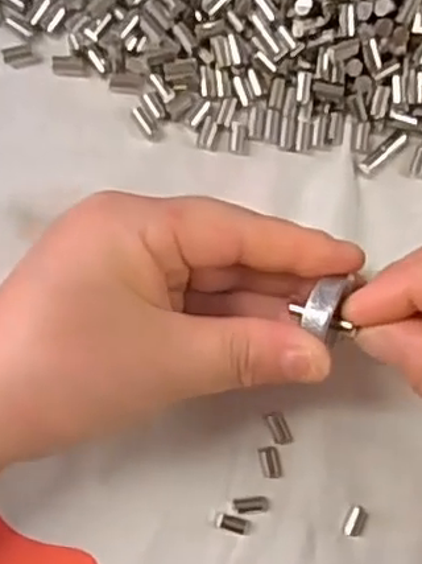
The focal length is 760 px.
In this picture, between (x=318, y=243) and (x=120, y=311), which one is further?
(x=318, y=243)

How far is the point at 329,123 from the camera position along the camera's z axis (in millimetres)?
291

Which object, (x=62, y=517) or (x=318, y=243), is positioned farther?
(x=62, y=517)

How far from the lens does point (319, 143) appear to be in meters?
0.290

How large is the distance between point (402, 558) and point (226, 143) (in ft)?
0.555

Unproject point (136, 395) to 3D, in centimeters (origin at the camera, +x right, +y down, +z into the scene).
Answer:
(-2.1, 3.2, 20.8)

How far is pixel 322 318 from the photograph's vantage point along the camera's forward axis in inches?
8.72

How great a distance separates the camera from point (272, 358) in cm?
22.0

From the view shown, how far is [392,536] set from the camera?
0.918 ft

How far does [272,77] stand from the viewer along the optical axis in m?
0.289

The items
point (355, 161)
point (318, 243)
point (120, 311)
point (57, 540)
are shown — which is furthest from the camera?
point (355, 161)

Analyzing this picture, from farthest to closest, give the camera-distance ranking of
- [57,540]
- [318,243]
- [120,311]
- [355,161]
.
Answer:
[355,161] → [57,540] → [318,243] → [120,311]

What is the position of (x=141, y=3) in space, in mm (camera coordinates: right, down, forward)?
(-25, -97, 282)

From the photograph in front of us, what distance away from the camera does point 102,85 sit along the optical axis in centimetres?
28.3

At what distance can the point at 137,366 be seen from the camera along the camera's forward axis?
20.8 centimetres

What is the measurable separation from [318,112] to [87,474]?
0.517 feet

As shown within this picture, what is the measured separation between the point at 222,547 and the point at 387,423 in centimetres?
7.8

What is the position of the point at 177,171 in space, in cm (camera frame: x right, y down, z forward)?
(-1.2, -4.0, 28.3)

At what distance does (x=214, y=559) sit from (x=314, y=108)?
0.171 metres

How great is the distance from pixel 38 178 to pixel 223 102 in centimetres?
7.3

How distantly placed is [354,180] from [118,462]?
137 millimetres

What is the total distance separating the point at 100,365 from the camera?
0.203m
